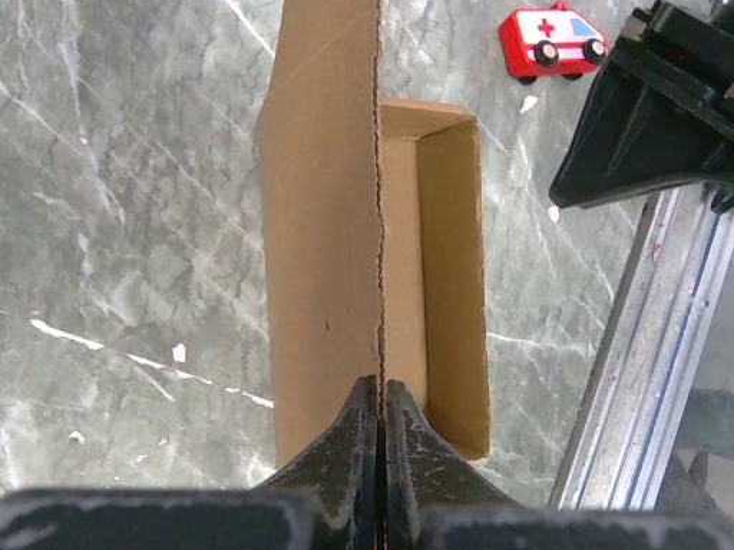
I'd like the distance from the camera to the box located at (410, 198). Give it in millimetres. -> Estimated at 316 mm.
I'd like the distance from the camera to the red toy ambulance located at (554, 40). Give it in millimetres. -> Estimated at 335 mm.
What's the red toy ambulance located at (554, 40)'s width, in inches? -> About 1.5 in, judging by the image.
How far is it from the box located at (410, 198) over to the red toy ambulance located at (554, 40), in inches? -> Roughly 5.3 in in a straight line.
